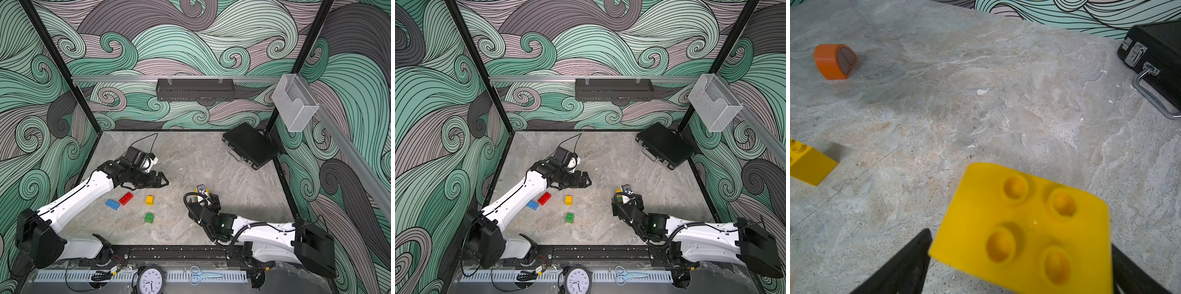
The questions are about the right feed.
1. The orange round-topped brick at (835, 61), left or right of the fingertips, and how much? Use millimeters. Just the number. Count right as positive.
-298
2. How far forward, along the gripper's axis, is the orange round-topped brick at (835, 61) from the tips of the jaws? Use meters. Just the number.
0.248
